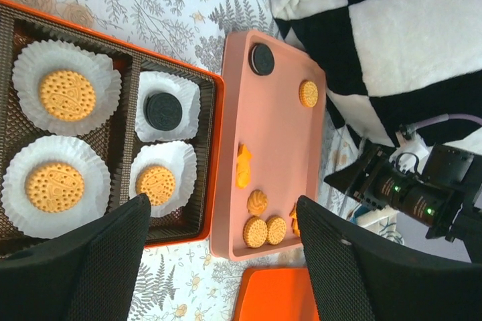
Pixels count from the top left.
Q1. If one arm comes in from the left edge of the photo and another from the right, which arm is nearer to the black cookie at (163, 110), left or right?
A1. left

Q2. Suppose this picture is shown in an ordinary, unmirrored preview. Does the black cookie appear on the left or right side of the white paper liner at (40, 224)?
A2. right

